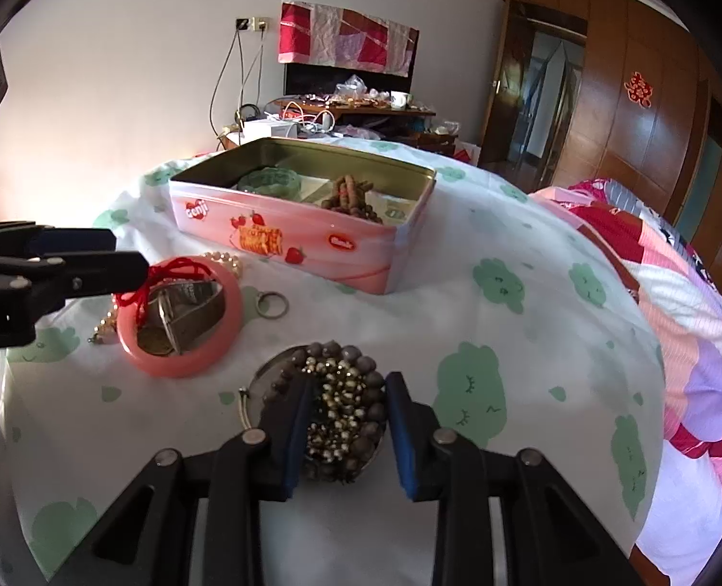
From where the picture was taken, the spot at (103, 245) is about 12.1 centimeters away.
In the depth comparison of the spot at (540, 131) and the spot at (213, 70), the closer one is the spot at (213, 70).
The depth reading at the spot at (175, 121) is 100.5 centimeters.
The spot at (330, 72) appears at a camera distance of 122.8 centimeters.
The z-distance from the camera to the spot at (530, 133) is 361.1 centimeters.
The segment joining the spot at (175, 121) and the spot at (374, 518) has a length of 155.4 centimeters.
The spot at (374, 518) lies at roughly 8.6 centimeters from the camera.
